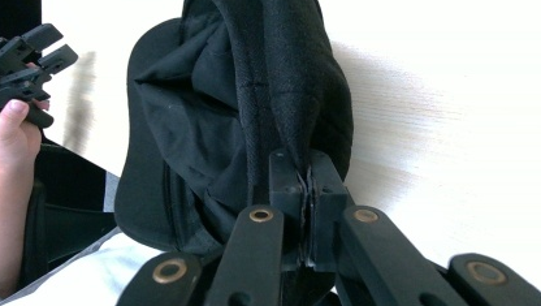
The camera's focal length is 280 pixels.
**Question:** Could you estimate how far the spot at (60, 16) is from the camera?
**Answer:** 46.9 cm

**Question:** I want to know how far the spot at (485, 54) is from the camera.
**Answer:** 15.9 cm

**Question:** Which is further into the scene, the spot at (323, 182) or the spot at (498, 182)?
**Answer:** The spot at (498, 182)

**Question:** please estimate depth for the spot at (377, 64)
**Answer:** 19.3 cm

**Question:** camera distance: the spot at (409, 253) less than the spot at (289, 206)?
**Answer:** Yes

